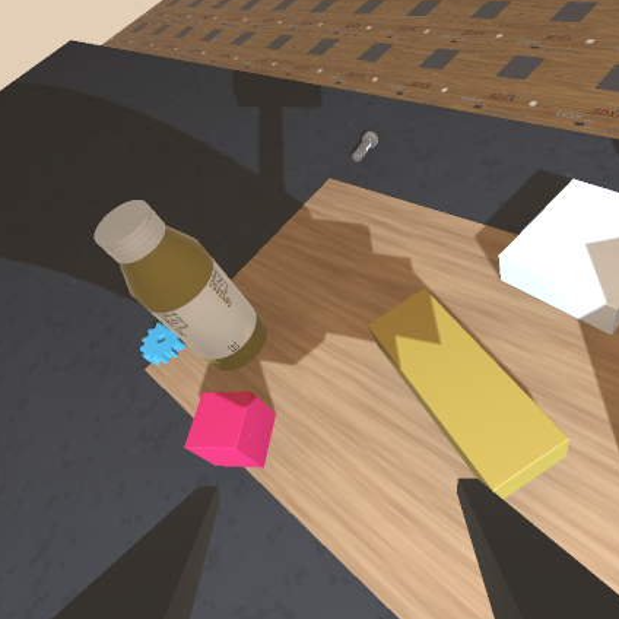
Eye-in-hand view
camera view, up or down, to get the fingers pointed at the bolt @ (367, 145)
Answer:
up
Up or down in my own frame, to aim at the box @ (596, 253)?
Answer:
up
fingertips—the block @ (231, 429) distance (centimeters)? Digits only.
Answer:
12.5
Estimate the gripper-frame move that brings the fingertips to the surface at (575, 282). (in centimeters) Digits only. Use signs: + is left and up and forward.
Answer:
[-11.6, 1.8, 11.6]
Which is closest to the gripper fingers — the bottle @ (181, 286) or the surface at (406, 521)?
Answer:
surface at (406, 521)
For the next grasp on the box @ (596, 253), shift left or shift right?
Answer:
right
